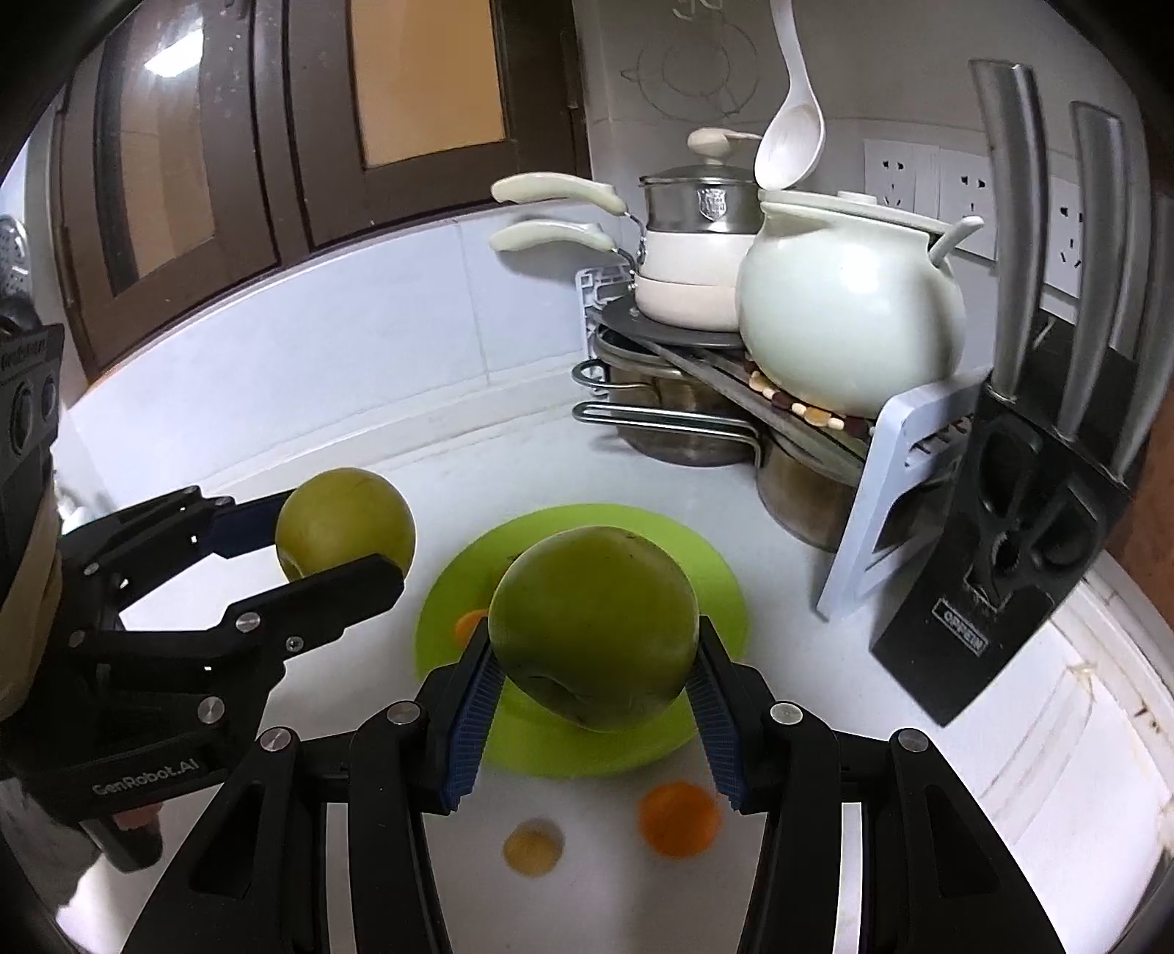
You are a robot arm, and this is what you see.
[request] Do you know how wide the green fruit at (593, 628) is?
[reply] 46 millimeters.
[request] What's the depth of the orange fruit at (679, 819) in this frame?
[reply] 168 millimeters.
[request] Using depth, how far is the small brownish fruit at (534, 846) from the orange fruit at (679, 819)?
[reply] 71 millimeters.
